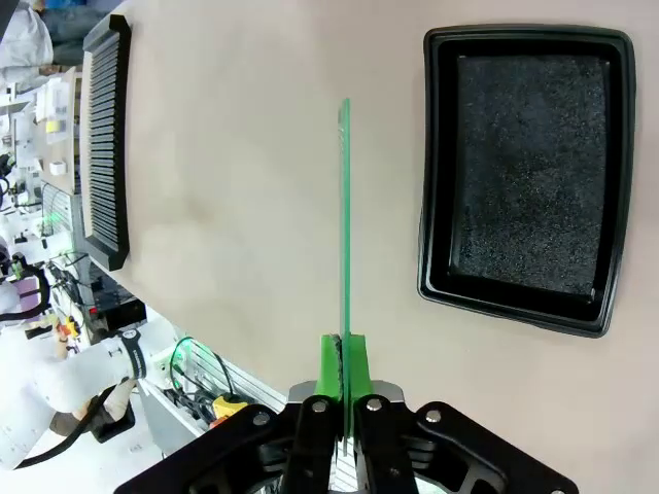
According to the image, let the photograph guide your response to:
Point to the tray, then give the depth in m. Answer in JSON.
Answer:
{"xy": [438, 186], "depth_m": 0.240}

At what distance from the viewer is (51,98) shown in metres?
1.356

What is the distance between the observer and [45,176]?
1.781 m

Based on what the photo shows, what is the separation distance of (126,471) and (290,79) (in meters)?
3.606

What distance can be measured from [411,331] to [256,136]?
0.249m

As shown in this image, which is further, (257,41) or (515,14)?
(257,41)

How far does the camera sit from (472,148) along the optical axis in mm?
233

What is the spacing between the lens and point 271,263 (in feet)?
1.302

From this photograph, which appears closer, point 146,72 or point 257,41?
point 257,41

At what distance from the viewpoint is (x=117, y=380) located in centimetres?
76.6

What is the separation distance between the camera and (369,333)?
334 millimetres

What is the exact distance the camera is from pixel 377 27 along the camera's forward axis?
0.262m

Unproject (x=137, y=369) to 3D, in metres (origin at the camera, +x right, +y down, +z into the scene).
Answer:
(-0.481, 0.283, 0.801)

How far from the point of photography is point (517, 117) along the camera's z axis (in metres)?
0.208

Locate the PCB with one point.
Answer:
[345,217]

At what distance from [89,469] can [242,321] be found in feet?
11.149

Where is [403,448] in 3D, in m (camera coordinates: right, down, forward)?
(0.018, 0.049, 0.084)

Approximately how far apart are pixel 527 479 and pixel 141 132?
64.2cm

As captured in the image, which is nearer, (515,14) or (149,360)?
(515,14)
